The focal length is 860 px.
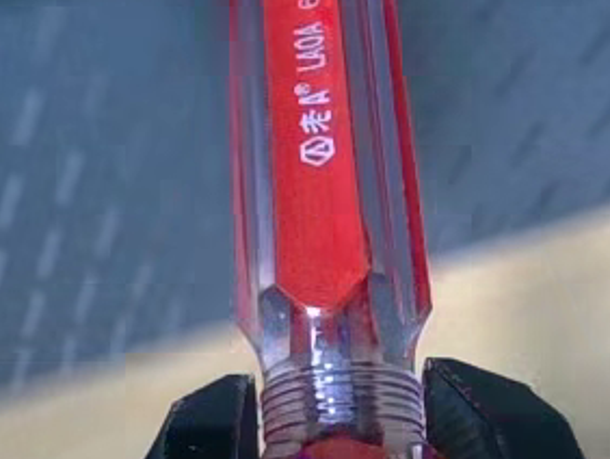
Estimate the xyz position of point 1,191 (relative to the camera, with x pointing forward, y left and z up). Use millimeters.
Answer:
(299, 108, 13)

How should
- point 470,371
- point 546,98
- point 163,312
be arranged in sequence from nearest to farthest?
1. point 470,371
2. point 546,98
3. point 163,312

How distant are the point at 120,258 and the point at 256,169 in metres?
0.225

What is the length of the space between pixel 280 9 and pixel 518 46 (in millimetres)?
168

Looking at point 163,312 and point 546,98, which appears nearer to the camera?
point 546,98

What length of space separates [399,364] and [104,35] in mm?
196

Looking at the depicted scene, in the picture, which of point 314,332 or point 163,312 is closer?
point 314,332

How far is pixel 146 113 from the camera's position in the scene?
281 mm

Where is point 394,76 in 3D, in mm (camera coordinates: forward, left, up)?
(116, -12, 20)

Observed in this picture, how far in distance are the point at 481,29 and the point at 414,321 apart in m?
0.182

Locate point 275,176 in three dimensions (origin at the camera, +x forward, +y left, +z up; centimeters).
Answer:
(10.5, 0.4, 0.6)

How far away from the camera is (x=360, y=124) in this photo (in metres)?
0.108

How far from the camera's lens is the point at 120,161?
0.294 metres

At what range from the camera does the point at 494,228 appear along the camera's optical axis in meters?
0.312

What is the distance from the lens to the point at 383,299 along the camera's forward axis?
0.098 metres

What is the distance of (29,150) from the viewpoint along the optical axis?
11.34 inches

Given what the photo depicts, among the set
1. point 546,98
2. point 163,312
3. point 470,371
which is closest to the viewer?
point 470,371

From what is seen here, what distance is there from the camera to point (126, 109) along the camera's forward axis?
11.03 inches

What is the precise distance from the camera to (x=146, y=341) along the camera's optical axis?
1.151ft

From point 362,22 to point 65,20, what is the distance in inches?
6.52

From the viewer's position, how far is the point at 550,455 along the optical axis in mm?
75

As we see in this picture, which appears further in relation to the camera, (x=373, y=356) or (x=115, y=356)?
(x=115, y=356)
